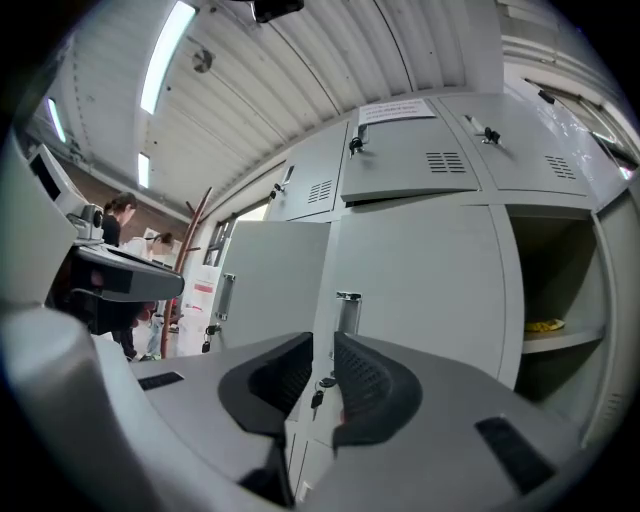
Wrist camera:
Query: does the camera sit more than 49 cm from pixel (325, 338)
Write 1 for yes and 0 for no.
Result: 0
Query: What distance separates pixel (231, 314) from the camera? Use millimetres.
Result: 305 mm.
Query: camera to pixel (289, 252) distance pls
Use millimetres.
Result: 320 mm.
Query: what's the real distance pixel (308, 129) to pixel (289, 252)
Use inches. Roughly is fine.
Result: 74 in.
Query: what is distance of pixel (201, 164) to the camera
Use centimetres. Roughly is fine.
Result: 196 cm.
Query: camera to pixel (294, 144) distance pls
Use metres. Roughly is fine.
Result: 1.51 m.
